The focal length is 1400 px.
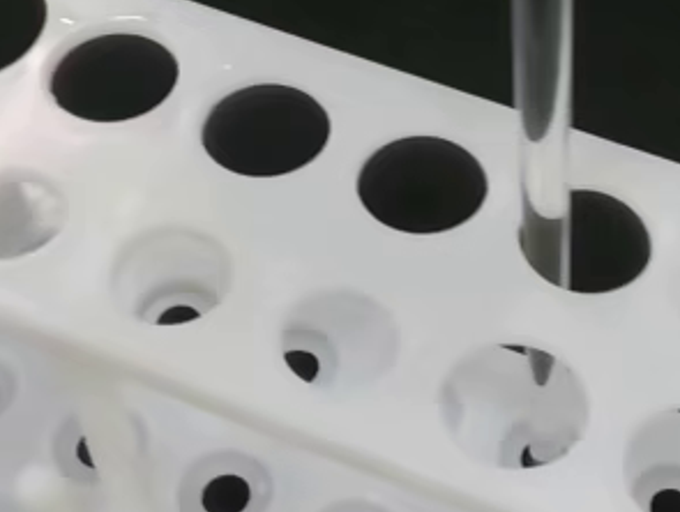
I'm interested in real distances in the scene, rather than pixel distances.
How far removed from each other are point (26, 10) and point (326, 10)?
0.328 feet

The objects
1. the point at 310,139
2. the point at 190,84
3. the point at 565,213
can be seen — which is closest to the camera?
the point at 565,213

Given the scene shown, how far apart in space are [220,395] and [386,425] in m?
0.03

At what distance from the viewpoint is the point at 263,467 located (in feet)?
0.96

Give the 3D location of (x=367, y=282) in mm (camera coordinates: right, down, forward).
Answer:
(4, 4, 220)

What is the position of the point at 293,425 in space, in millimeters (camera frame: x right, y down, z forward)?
(-7, 25, 206)

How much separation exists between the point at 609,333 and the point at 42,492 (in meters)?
0.09

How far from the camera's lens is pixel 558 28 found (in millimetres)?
187

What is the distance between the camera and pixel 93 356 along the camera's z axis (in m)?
0.22

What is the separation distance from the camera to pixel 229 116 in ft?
0.81

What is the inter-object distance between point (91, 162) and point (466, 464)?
0.08 metres

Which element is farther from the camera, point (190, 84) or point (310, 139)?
point (310, 139)

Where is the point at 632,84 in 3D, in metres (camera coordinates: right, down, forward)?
(0.075, -0.044, 0.354)

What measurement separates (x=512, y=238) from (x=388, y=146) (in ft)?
0.09

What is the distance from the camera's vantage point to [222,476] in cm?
29.6

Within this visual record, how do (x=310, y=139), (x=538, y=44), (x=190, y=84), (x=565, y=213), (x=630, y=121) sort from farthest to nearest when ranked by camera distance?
1. (x=630, y=121)
2. (x=310, y=139)
3. (x=190, y=84)
4. (x=565, y=213)
5. (x=538, y=44)

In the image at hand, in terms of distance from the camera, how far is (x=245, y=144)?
0.939 feet

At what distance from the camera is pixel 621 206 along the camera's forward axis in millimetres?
230

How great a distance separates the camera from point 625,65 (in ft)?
1.17

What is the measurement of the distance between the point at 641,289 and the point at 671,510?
8.8cm

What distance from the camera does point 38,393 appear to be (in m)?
0.30

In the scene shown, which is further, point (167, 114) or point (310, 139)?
point (310, 139)
